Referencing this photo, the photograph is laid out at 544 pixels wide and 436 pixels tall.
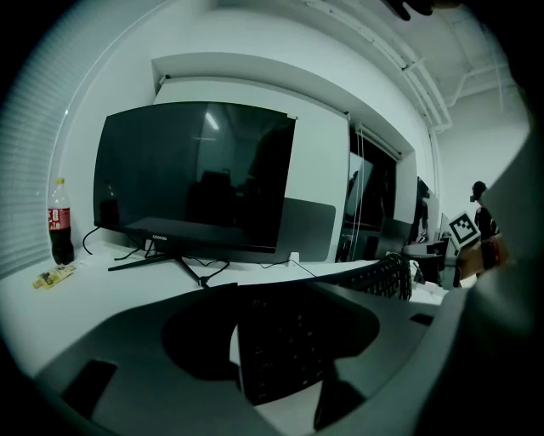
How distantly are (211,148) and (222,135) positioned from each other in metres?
0.040

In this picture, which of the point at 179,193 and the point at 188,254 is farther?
the point at 188,254

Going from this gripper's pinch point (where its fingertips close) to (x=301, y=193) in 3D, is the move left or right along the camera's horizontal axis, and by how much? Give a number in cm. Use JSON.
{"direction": "right", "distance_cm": 15.4}

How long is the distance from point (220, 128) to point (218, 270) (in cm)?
39.8

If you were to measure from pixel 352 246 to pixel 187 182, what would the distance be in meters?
1.139

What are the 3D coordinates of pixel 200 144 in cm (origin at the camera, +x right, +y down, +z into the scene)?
(-16.6, -17.7, 25.3)

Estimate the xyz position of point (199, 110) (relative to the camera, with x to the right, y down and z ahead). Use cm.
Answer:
(-17.7, -26.9, 23.3)

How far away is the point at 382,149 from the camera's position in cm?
89.3

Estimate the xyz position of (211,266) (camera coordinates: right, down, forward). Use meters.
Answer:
(-0.200, 0.154, 0.391)

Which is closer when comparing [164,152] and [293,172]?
[164,152]

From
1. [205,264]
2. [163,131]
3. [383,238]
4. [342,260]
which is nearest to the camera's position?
[163,131]

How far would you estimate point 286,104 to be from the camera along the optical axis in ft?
1.970

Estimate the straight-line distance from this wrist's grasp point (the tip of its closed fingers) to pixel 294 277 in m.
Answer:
0.325

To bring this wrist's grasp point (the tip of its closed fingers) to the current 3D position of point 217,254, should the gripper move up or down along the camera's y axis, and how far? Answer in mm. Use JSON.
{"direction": "down", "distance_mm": 67}

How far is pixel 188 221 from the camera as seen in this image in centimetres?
28.2

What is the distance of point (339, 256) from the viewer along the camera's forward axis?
88.2 centimetres

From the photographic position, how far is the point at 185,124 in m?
0.235

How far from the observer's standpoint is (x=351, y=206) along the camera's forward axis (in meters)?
0.915

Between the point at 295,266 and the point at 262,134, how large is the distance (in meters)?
0.449

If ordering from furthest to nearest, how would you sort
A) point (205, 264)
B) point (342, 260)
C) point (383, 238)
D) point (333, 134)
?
point (342, 260), point (333, 134), point (383, 238), point (205, 264)

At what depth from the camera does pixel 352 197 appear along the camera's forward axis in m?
0.909

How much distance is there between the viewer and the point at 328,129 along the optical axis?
678 mm

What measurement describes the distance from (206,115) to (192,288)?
0.420 meters

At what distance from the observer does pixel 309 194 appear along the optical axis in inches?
27.01

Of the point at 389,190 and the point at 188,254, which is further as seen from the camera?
the point at 389,190

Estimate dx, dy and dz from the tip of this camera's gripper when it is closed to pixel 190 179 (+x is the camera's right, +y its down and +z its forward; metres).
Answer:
(-0.196, -0.148, 0.155)

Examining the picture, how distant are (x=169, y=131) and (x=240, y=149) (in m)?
0.194
